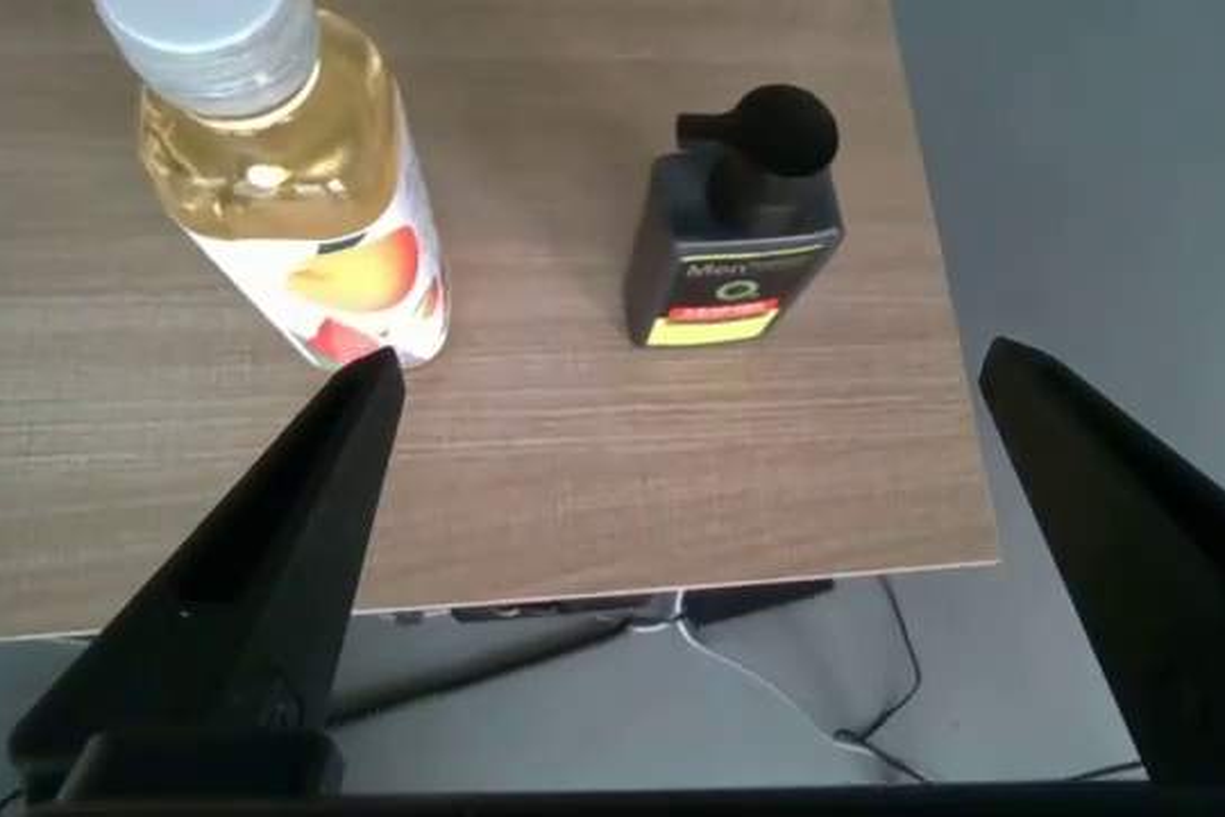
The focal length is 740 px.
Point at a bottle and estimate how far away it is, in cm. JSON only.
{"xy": [252, 159], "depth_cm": 18.7}
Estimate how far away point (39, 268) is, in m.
0.309
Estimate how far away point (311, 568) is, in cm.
8.8
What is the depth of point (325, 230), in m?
0.206
